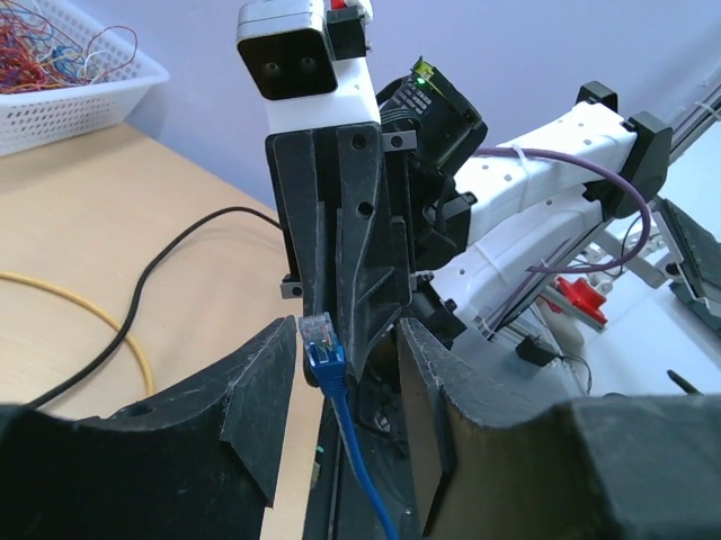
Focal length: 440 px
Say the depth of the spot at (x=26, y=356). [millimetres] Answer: 343 millimetres
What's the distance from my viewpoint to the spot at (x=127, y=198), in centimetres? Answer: 55.8 centimetres
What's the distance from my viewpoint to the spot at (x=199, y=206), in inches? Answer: 25.2 inches
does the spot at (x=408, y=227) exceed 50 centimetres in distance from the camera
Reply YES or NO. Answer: NO
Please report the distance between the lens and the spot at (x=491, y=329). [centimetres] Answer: 85.8 centimetres
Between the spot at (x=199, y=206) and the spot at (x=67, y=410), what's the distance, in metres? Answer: 0.371 metres
